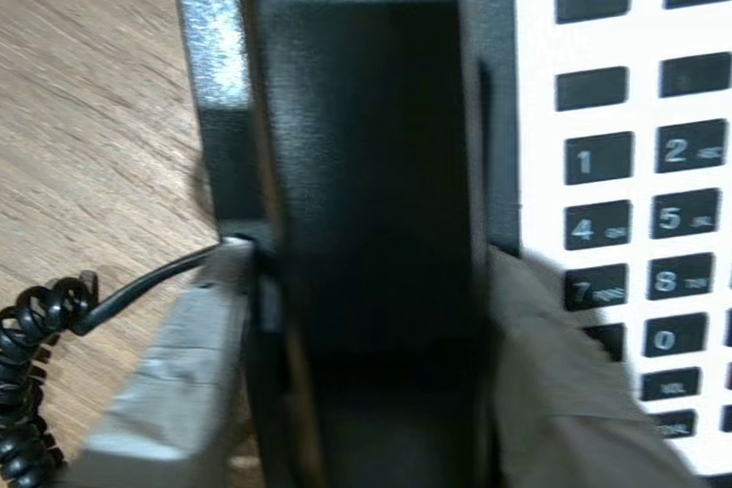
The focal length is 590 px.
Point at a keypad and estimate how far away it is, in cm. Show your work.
Location: (681, 219)
Endpoints: (652, 217), (718, 209)
Size in pixels = sqrt((718 - 652)**2 + (217 - 209)**2) = 66 px
True size ~ 1.4 cm
Depth = focal length * true size / size in pixels = 590 * 1.4 / 66 = 12.5 cm
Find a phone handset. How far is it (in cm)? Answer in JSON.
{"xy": [372, 256], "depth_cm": 11.1}
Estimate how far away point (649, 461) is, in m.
0.084
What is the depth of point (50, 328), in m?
0.178
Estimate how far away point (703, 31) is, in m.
0.119
